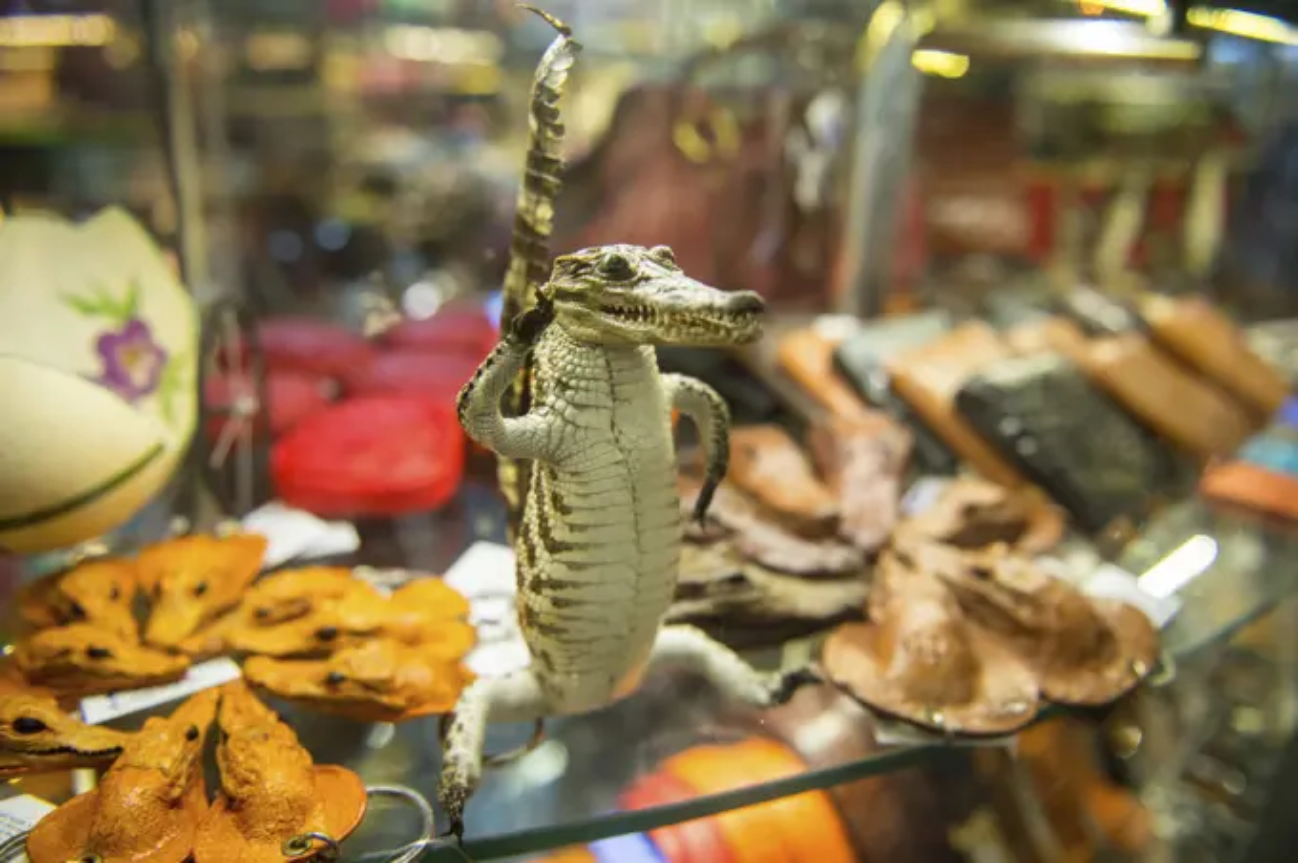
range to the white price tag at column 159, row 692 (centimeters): 41.2
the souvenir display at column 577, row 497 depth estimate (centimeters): 37.5
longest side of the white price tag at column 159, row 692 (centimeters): 4.8
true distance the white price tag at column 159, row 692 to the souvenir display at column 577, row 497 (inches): 5.7
